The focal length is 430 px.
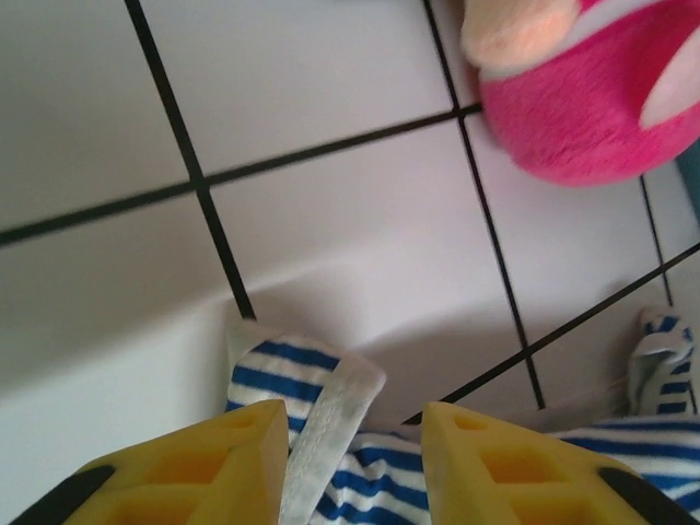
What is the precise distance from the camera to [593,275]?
7.64 inches

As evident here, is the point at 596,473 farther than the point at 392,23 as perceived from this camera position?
No

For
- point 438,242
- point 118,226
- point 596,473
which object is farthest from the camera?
point 438,242

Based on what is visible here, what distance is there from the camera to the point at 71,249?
4.41 inches

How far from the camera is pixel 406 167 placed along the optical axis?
154 millimetres

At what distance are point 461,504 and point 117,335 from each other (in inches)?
3.77

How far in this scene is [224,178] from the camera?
0.128m

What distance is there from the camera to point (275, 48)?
13.4 centimetres

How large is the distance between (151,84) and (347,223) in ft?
0.230

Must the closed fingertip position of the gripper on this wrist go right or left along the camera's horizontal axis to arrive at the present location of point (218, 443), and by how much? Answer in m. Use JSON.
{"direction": "left", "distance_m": 0.023}

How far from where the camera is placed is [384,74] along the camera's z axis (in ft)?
0.493

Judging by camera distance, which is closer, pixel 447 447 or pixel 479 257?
pixel 447 447

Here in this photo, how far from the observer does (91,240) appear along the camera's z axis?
114mm

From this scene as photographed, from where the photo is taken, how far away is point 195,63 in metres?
0.125

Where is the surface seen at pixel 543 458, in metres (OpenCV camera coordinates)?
(0.031, 0.031, 0.069)

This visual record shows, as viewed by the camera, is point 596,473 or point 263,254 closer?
point 596,473

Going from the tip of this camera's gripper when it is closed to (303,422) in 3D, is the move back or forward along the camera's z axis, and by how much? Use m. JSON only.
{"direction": "forward", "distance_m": 0.028}

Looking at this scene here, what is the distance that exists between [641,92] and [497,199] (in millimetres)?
66

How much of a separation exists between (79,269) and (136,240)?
16 mm

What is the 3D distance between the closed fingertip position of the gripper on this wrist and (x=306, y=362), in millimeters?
34

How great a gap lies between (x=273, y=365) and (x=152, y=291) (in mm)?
40

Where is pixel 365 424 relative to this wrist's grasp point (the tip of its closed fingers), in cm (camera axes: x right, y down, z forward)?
(0.5, 1.9, 5.1)

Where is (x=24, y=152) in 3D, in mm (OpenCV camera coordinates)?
(-81, -28, 108)

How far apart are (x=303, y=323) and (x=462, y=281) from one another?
0.064 metres

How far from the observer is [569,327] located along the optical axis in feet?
0.617

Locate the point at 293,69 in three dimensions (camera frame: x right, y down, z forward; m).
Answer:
(-0.017, -0.062, 0.137)

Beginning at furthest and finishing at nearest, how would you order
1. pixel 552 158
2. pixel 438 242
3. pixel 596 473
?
pixel 438 242 → pixel 552 158 → pixel 596 473
